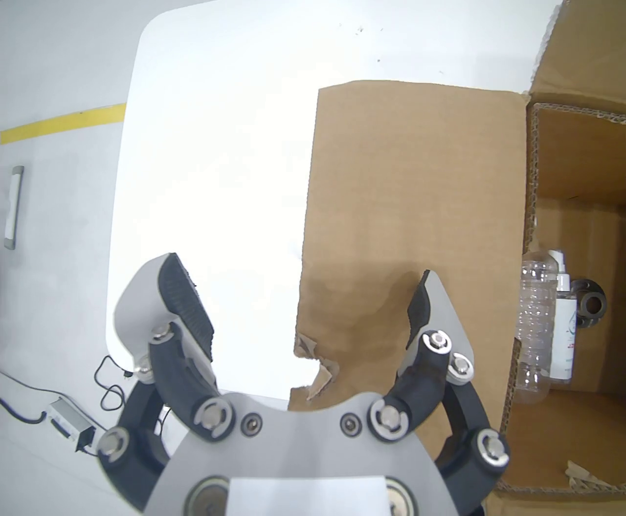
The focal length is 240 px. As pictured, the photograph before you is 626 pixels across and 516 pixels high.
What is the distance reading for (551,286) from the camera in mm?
215

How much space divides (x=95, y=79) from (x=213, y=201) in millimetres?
1576

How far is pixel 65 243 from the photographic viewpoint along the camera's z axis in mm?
1115

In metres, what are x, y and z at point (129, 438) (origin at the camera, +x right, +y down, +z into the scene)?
(-0.050, 0.051, 0.063)

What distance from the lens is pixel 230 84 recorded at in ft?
1.072

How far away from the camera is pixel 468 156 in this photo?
13.0 cm

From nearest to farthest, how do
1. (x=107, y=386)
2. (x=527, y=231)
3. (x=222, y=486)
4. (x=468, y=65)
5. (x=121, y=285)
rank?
1. (x=222, y=486)
2. (x=527, y=231)
3. (x=468, y=65)
4. (x=121, y=285)
5. (x=107, y=386)

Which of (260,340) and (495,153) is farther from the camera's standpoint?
(260,340)

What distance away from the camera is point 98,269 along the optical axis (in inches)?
41.99

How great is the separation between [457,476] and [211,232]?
1.091 feet

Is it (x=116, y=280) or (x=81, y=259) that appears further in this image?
(x=81, y=259)

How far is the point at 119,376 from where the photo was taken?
1011mm

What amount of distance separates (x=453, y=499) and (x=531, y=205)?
14.8 cm

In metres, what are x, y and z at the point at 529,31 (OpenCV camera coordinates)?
(0.299, -0.303, 0.260)

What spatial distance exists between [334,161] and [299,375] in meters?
0.266

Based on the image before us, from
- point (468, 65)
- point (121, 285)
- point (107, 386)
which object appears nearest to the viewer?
point (468, 65)

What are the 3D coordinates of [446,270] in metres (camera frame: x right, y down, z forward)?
(0.079, 0.006, 0.129)

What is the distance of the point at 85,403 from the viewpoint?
1.042m

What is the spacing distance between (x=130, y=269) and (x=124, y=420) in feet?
1.134

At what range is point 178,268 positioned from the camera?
10.2cm

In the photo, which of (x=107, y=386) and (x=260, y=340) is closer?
(x=260, y=340)

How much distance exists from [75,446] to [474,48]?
6.013 feet

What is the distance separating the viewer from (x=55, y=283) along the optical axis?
111.2 cm
